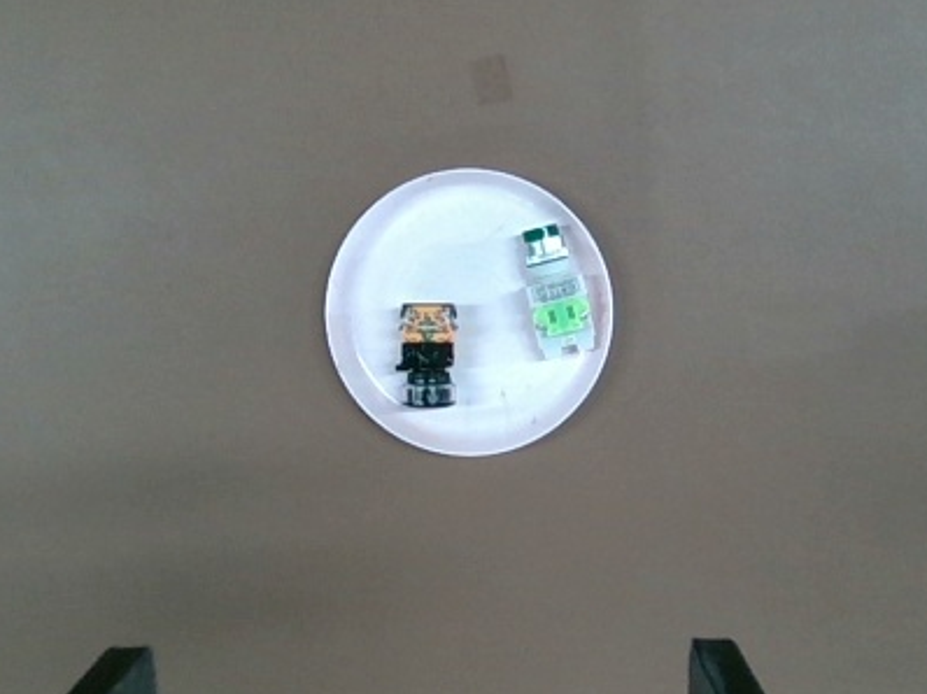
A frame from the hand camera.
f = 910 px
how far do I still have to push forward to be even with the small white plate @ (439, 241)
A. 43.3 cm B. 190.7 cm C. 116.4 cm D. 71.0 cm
A
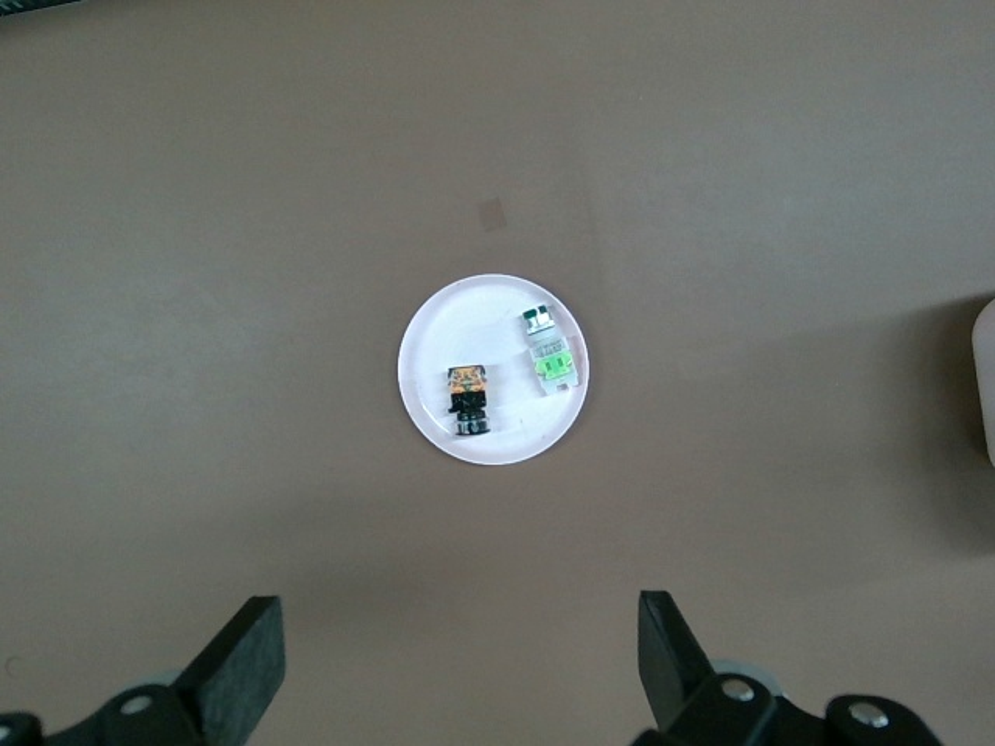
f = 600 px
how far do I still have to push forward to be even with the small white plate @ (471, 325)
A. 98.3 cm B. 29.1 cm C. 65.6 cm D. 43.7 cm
D
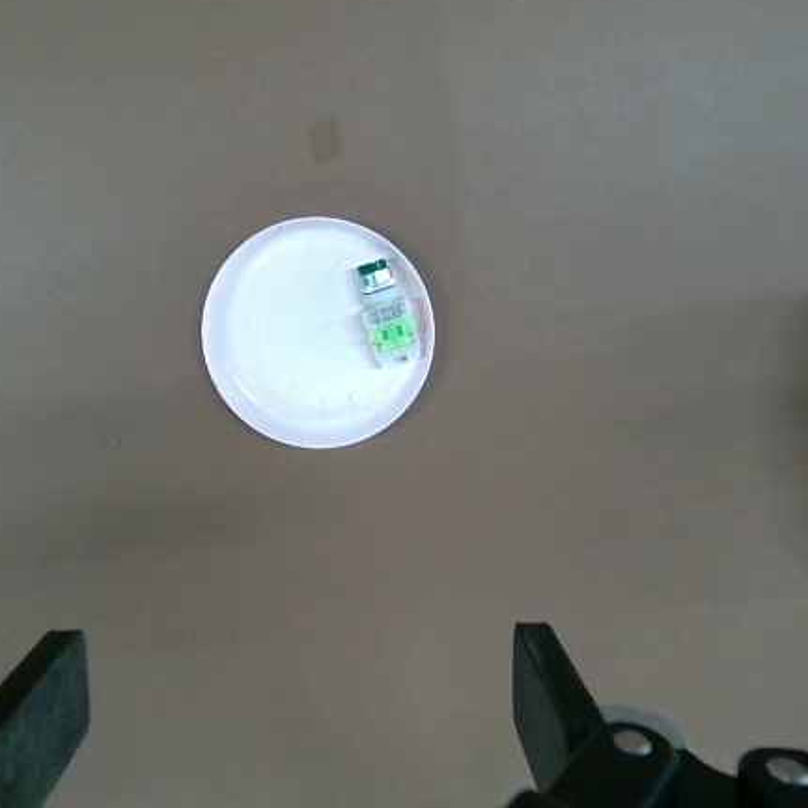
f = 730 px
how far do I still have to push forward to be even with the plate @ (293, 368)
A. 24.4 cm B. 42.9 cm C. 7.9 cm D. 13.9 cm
B
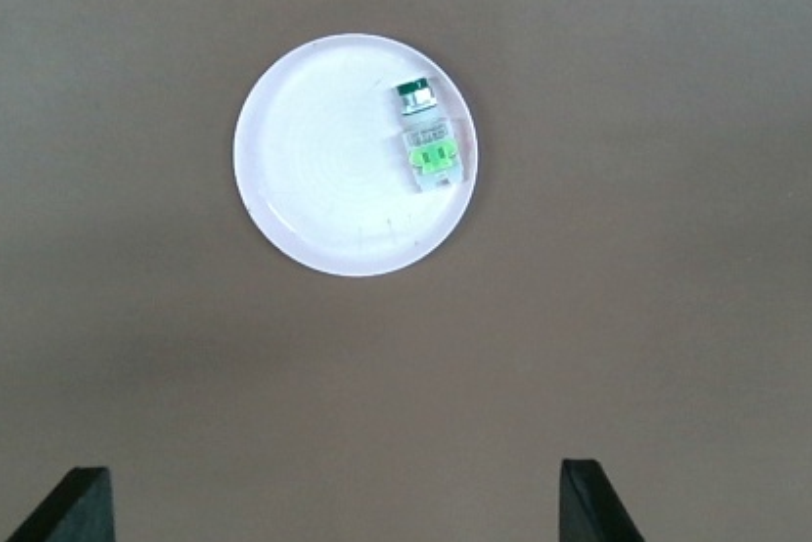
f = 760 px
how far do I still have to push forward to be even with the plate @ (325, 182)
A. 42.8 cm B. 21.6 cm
A
